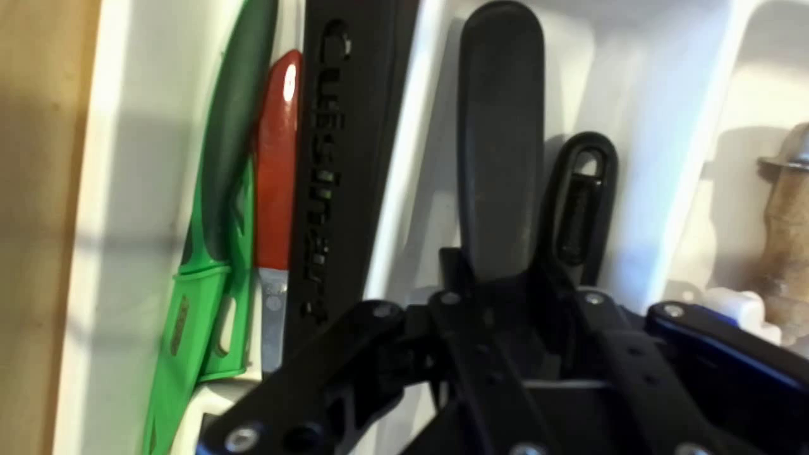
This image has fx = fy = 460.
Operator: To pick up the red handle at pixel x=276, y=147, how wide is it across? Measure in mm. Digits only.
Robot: 15
